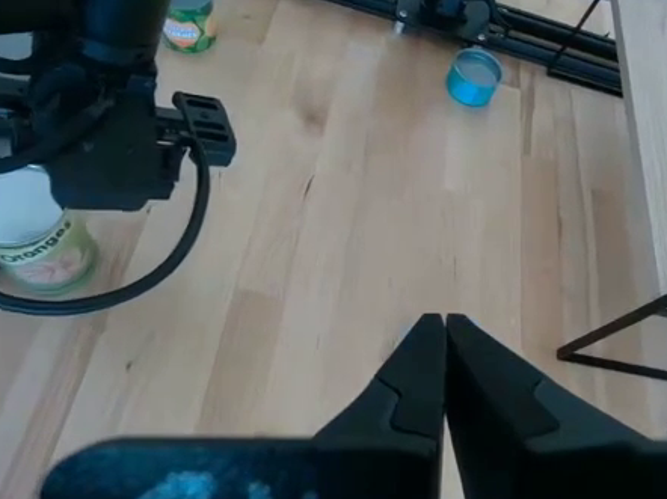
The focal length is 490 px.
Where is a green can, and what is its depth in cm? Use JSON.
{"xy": [33, 238], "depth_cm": 32.5}
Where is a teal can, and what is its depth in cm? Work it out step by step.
Pixel: (474, 76)
Opposite edges: (459, 103), (488, 52)
Apparent size = √((488 - 459)² + (103 - 52)²) = 59 px
Real size ≈ 7.6 cm
Distance from the camera = focal length × real size / apparent size = 490 × 7.6 / 59 = 63.1 cm
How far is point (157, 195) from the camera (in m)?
0.28
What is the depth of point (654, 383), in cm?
50.5
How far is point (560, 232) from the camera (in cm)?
56.1
